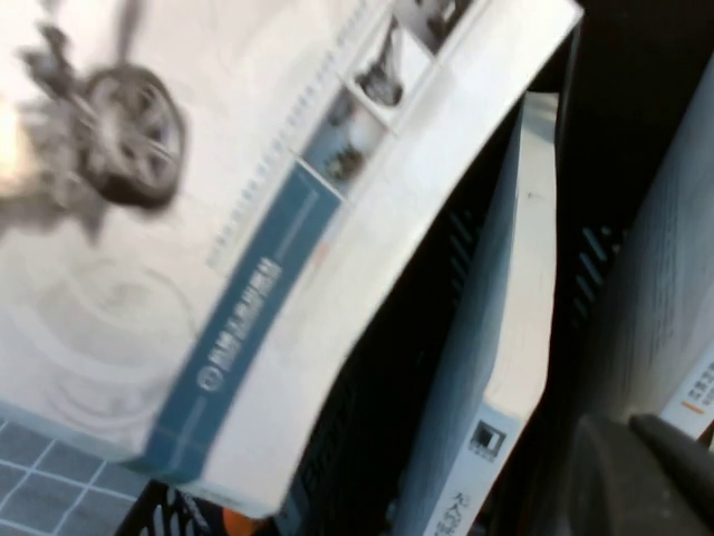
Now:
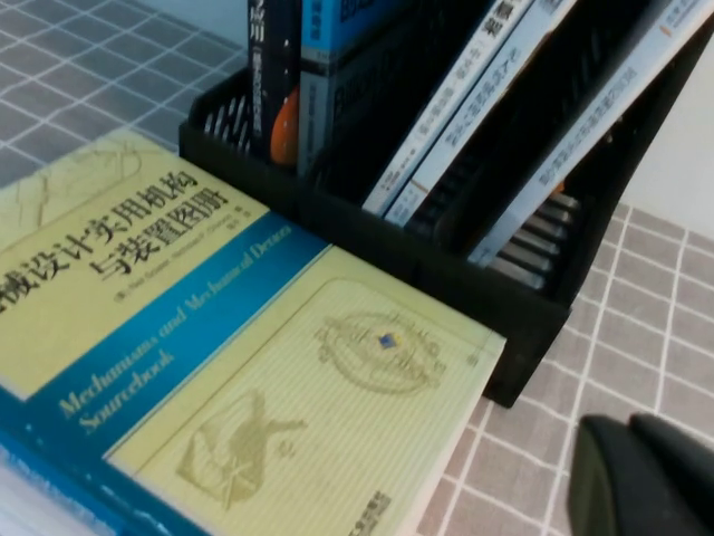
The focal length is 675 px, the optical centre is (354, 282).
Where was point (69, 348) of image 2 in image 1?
out of view
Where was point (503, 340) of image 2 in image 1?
out of view
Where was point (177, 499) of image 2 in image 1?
out of view
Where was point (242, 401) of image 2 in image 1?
out of view
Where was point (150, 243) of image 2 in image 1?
out of view
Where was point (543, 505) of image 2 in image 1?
out of view
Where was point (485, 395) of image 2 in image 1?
out of view
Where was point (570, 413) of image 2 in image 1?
out of view
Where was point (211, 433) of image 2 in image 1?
out of view
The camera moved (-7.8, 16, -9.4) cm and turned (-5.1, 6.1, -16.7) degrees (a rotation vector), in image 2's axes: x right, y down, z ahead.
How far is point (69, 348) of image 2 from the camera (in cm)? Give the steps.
Same point in image 1: out of view, so can't triangulate
Estimated depth ≈ 30.6 cm
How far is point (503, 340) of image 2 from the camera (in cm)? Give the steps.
Same point in image 1: out of view, so can't triangulate
Estimated depth ≈ 36.6 cm
